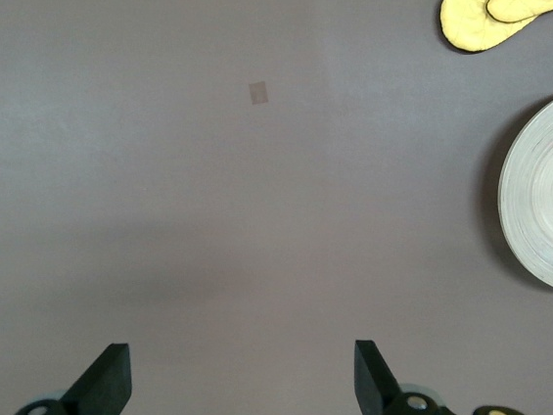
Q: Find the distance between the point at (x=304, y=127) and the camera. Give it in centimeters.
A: Approximately 55.1 centimeters.
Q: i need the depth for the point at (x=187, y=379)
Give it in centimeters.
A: Approximately 60.8 centimeters.
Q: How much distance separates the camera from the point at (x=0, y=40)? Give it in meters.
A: Approximately 0.538 meters.
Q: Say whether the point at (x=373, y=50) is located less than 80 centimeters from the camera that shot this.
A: Yes.
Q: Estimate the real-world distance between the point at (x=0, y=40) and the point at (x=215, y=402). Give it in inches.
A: Approximately 25.3 inches.
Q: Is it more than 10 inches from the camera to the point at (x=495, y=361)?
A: Yes.
